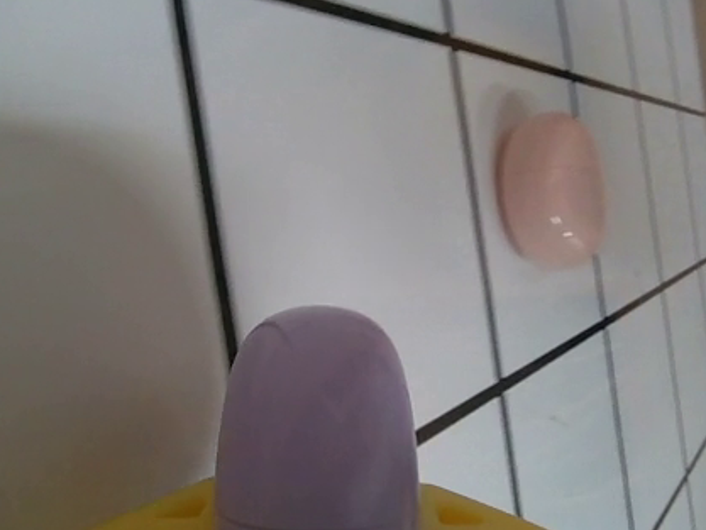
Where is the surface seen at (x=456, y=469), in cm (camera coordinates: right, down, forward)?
(2.6, 5.2, 17.2)

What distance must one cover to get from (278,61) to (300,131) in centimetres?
1.4

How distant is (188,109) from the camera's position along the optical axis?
0.371 feet

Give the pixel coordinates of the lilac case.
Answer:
[317, 498]

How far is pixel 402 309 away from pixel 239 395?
95 mm

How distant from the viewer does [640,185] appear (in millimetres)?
341

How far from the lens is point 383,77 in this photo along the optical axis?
163 mm

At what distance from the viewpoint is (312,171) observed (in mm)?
138

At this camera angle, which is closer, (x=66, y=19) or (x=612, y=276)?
(x=66, y=19)

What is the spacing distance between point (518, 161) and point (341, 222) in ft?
0.262

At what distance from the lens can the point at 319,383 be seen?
65 millimetres

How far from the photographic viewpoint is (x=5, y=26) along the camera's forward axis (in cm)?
8.9

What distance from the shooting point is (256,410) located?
64mm

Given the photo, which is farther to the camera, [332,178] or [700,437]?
[700,437]

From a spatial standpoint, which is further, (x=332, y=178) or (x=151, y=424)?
(x=332, y=178)

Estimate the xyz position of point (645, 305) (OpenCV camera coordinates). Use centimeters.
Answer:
(14.0, 2.0, 32.8)

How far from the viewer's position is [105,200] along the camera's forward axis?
98 millimetres

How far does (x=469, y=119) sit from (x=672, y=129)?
0.270m
